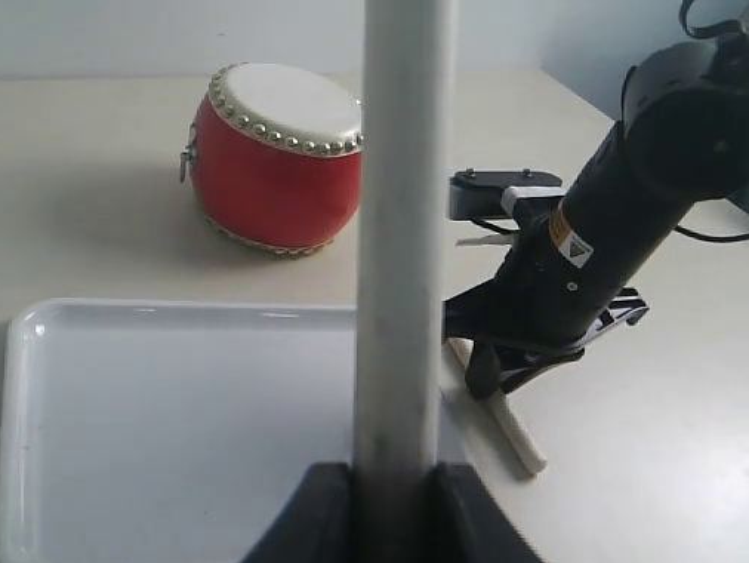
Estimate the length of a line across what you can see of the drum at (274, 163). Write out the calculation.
True span ~ 14.6 cm
Edge pixels: (248, 244), (306, 71)
Span in the image = sqrt((306 - 248)**2 + (244 - 71)**2) = 182 px
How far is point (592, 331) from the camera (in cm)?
45.1
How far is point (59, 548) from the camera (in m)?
0.347
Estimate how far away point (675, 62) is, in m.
0.343
